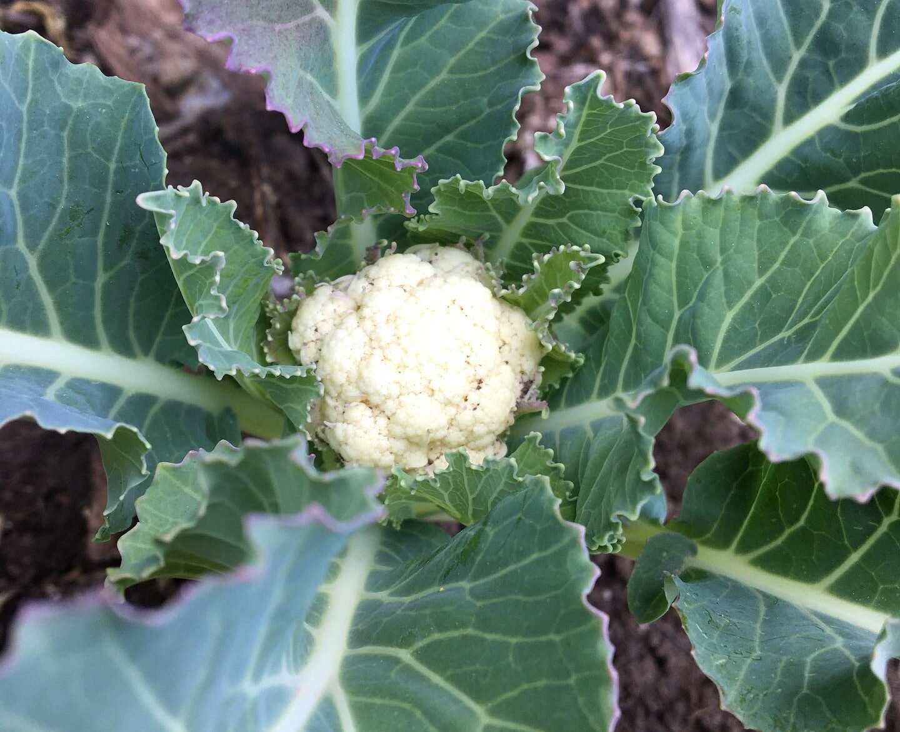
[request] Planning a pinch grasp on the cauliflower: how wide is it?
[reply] Roughly 8.1 cm.
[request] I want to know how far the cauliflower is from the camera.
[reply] The camera is 44.1 cm from the cauliflower.
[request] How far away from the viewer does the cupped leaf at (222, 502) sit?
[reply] Close to 33.0 cm.
